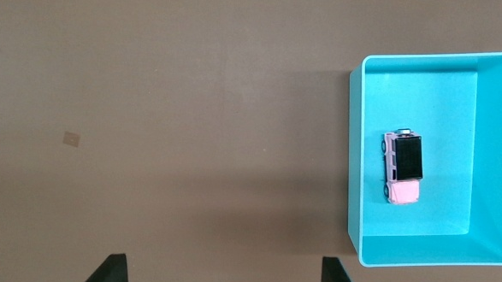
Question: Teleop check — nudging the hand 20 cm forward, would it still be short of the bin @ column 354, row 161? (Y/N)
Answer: Y

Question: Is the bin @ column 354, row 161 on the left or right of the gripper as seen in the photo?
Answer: Right

